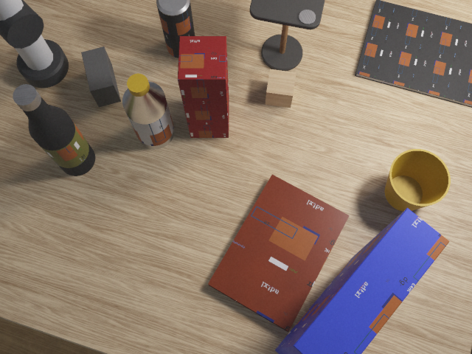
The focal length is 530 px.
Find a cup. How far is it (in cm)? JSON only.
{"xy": [417, 180], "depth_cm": 86.7}
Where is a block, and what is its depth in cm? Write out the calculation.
Location: (280, 88)
Edge pixels: (277, 106), (282, 71)
Span in pixels = √((282 − 277)² + (106 − 71)²) = 35 px
Real span ≈ 6.0 cm
Depth = focal length × real span / span in pixels = 530 × 6.0 / 35 = 90.9 cm
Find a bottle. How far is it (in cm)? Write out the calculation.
Location: (148, 112)
Edge pixels: (129, 119), (167, 102)
Span in pixels = √((167 − 129)² + (119 − 102)²) = 42 px
Real span ≈ 6.2 cm
Depth = focal length × real span / span in pixels = 530 × 6.2 / 42 = 78.2 cm
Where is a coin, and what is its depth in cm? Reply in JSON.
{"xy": [307, 17], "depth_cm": 77.4}
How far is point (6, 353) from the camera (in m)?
1.562
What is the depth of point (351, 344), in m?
0.514
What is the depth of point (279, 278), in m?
0.808
